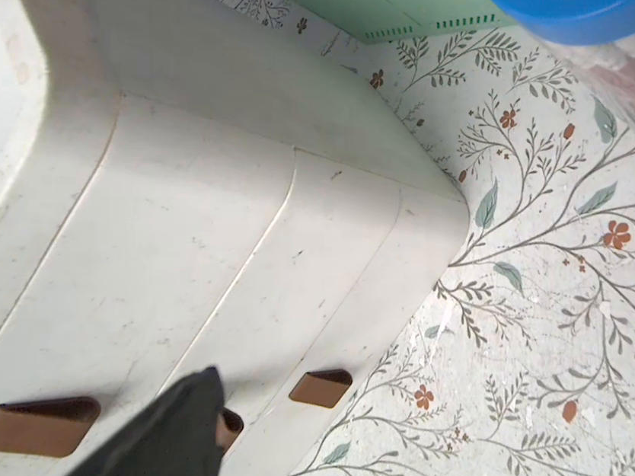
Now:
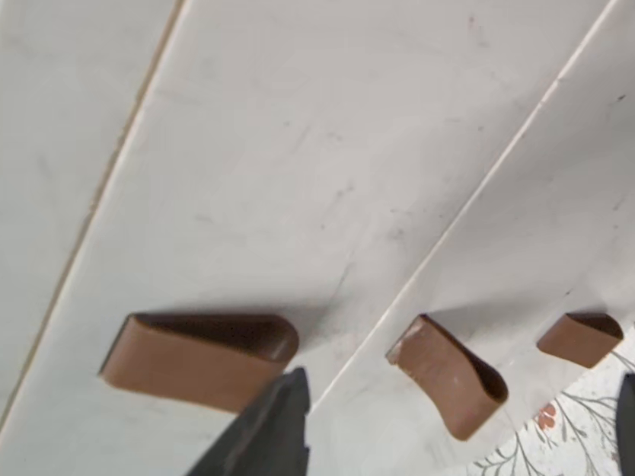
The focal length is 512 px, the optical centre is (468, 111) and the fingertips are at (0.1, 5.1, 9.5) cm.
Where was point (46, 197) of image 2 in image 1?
out of view
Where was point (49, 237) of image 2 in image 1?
out of view
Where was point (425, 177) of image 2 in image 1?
[178, 310]
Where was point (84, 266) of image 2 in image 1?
out of view
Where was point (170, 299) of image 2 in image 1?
[21, 394]
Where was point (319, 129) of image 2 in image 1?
[110, 298]
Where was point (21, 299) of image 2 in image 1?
out of view
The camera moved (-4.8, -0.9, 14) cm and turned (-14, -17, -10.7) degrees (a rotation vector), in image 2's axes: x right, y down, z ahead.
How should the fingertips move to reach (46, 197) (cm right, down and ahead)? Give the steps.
Match in image 1: out of view, so can't triangulate
Depth by eye ~ 8.2 cm
Right of the camera = (x - centre x) * depth / focal length = (46 - 468) * 8.2 / 512 = -6.8 cm
Down from the camera = (y - centre y) * depth / focal length = (197 - 111) * 8.2 / 512 = 1.4 cm
Offset = (right, down, depth) - fingertips = (-6.8, 1.4, 8.2) - (0.1, 5.1, 9.5) = (-6.9, -3.7, -1.3) cm
If I closed now, would that point be between the fingertips? no
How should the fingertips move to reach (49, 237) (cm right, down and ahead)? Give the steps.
Match in image 1: out of view, so can't triangulate
Depth by eye ~ 8.6 cm
Right of the camera = (x - centre x) * depth / focal length = (49 - 468) * 8.6 / 512 = -7.0 cm
Down from the camera = (y - centre y) * depth / focal length = (237 - 111) * 8.6 / 512 = 2.1 cm
Offset = (right, down, depth) - fingertips = (-7.0, 2.1, 8.6) - (0.1, 5.1, 9.5) = (-7.1, -3.0, -0.9) cm
If I closed now, would that point be between the fingertips? no
